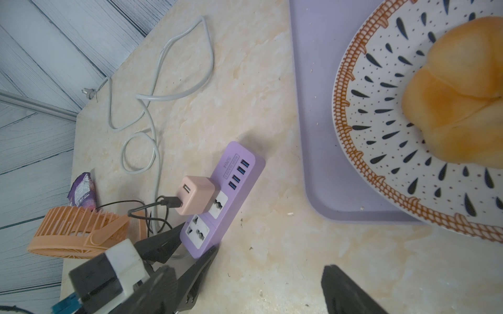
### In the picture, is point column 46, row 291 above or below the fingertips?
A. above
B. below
B

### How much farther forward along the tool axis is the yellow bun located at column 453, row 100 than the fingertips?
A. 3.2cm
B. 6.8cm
B

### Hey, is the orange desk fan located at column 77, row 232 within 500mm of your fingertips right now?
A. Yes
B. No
A

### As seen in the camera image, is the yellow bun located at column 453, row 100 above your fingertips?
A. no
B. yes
B

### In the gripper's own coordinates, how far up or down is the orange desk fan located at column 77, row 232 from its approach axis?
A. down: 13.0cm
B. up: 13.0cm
A

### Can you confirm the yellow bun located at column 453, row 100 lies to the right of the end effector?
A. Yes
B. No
A

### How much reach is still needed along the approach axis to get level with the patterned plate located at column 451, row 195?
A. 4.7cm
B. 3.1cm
A

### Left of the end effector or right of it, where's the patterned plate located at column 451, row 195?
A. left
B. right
B

